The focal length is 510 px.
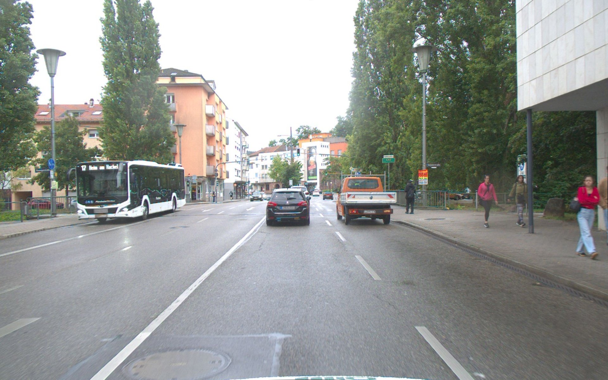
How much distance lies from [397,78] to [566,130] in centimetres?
4580

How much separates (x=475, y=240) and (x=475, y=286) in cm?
596

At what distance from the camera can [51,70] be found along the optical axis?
30.0 meters

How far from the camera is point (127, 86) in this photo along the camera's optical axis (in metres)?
59.8

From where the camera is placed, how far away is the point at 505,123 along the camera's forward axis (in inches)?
1110

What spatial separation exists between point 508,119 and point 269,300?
24.8 metres

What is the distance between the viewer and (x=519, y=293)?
293 inches

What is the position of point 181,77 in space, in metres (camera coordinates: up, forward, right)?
(15.09, 73.64, -18.40)

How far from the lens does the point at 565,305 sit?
672 centimetres

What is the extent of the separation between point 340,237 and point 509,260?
232 inches

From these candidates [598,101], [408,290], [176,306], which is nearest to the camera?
[176,306]

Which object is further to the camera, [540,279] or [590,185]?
[590,185]

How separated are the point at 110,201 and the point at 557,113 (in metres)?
19.6

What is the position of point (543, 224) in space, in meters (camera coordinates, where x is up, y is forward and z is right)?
(-1.17, 16.55, 7.59)

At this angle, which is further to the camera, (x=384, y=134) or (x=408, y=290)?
(x=384, y=134)

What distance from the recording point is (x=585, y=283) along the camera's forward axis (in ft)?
25.7

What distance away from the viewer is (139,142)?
6020cm

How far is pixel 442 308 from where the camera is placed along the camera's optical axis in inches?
258

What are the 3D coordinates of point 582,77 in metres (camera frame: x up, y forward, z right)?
(2.45, 12.05, 6.45)

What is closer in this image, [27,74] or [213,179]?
[27,74]

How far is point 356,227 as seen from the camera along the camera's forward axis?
18743 millimetres

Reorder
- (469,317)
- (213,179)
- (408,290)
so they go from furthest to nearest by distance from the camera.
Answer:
(213,179) → (408,290) → (469,317)

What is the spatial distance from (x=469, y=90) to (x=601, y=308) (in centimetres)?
2430
